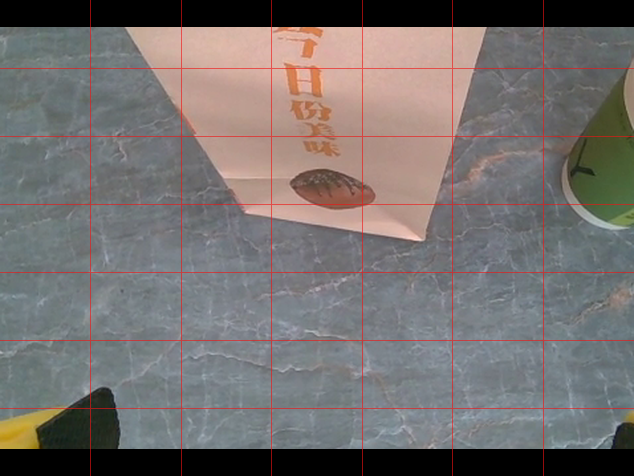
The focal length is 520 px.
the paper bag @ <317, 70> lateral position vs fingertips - 1.3 cm left
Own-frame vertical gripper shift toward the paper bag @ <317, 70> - up
